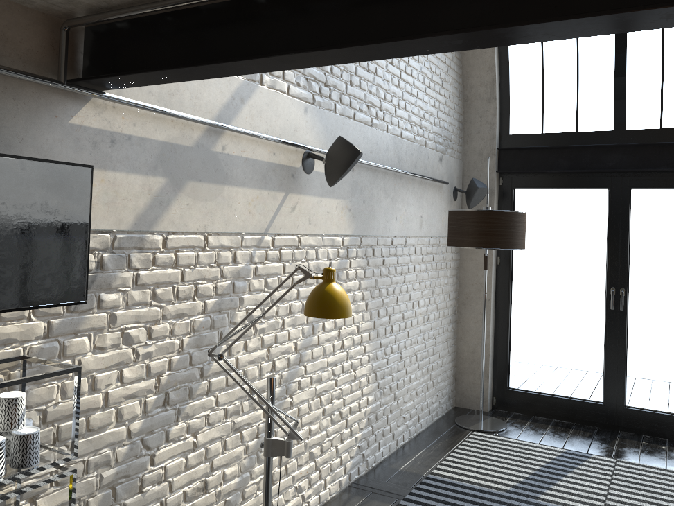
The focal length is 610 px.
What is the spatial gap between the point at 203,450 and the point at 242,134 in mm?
1531

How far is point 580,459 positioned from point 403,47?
4.38m

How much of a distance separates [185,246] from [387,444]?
283 cm

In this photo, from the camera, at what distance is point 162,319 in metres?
2.68

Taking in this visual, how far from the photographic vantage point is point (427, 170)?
17.6ft

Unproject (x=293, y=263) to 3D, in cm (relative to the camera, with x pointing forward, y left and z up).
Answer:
(356, 25, -6)

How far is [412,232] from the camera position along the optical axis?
515cm

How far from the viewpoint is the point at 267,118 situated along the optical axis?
3.25m

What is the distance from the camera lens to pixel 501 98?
614cm

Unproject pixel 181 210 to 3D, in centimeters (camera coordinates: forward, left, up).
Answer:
(273, 70, 19)

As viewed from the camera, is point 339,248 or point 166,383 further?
point 339,248

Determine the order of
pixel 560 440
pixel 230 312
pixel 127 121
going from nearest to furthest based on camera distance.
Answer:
pixel 127 121 < pixel 230 312 < pixel 560 440

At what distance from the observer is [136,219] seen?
2506 millimetres

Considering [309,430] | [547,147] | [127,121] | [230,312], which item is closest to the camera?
[127,121]

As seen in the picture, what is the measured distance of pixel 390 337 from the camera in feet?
15.9

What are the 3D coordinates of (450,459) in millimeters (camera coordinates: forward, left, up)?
(4857, -880, -1596)

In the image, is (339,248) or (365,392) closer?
(339,248)

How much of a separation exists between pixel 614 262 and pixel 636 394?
2253mm

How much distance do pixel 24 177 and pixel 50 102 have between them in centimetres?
59

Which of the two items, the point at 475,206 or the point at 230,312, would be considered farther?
the point at 475,206

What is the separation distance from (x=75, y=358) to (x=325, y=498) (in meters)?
2.29

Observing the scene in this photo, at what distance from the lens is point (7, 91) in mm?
1991

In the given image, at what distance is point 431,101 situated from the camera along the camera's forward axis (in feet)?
17.7
